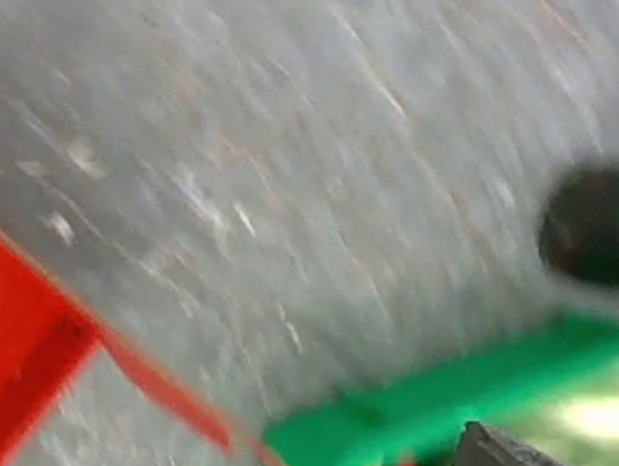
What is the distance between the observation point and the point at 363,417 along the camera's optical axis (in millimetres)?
384

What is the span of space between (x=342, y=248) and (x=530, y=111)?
0.119m

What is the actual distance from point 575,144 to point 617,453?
0.149 meters

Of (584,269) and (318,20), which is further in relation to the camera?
(584,269)

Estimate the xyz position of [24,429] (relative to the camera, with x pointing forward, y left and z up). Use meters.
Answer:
(0.288, 0.093, -0.064)

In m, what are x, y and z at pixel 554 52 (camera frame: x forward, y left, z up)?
(0.446, -0.110, 0.081)

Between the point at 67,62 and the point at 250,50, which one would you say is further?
the point at 250,50

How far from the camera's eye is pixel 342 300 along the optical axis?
0.400 m

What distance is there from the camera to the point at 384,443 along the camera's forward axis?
34.6 centimetres

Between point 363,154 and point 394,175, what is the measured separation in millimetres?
21

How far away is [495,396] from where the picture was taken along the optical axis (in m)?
0.384

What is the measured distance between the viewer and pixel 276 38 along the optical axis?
13.75 inches

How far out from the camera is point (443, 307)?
1.447 feet

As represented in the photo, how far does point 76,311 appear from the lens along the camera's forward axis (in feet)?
1.012

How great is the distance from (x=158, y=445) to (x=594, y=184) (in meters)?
0.243

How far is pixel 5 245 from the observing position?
292 mm

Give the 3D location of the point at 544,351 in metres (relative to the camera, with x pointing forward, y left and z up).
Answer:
(0.446, -0.110, -0.057)

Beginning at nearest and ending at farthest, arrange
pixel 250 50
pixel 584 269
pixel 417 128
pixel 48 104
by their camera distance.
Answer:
pixel 48 104, pixel 250 50, pixel 417 128, pixel 584 269

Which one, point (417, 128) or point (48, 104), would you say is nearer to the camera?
point (48, 104)

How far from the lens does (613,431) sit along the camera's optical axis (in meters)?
0.428

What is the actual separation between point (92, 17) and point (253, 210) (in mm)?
97

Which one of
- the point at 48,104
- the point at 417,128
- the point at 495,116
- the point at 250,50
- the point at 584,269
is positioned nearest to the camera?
the point at 48,104

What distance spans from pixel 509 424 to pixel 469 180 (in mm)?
111
